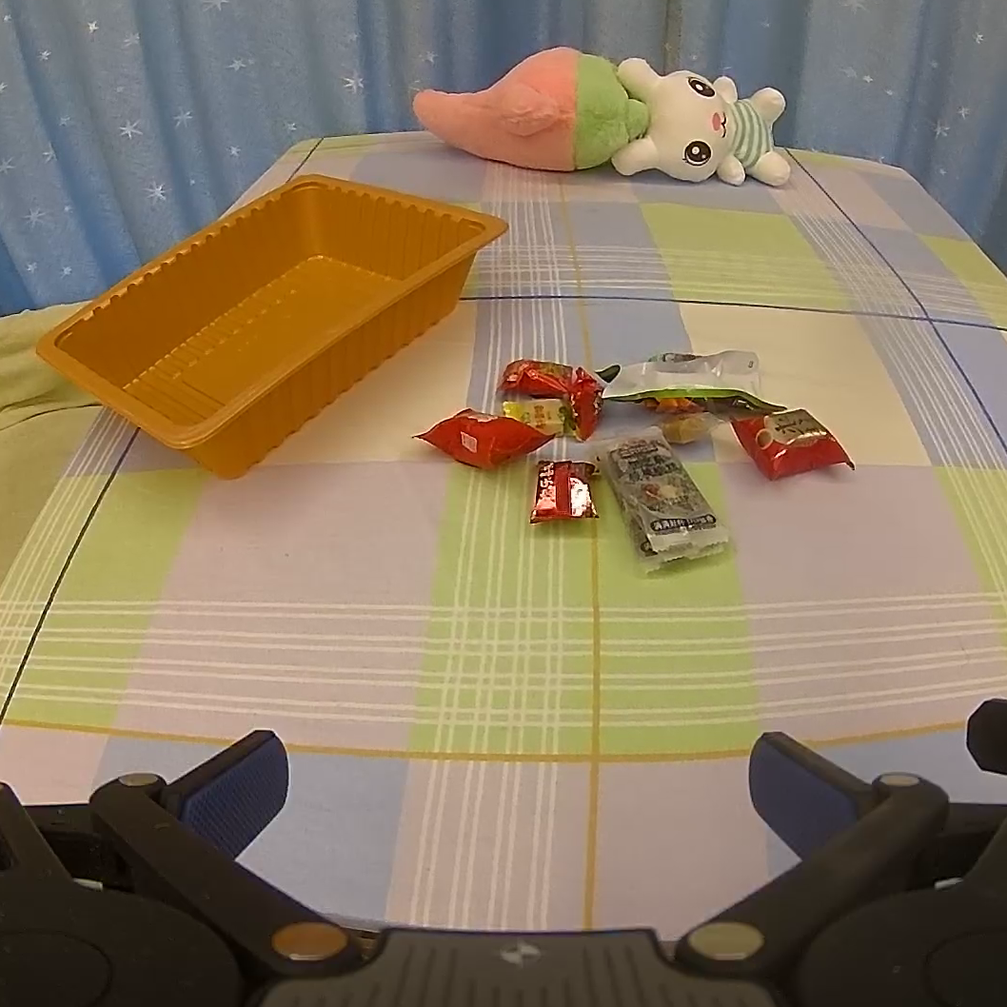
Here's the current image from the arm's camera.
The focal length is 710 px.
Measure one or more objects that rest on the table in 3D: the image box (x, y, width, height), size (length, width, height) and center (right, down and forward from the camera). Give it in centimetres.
- clear snack packet: [597, 428, 132, 143], [7.6, 4.3, 2.2], [7.8, -0.2, 35.9] cm
- red snack packet: [530, 461, 67, 62], [3.3, 3.0, 1.5], [3.1, -0.4, 36.8] cm
- red snack packet: [416, 409, 134, 60], [6.7, 2.4, 2.9], [-1.2, -2.9, 38.4] cm

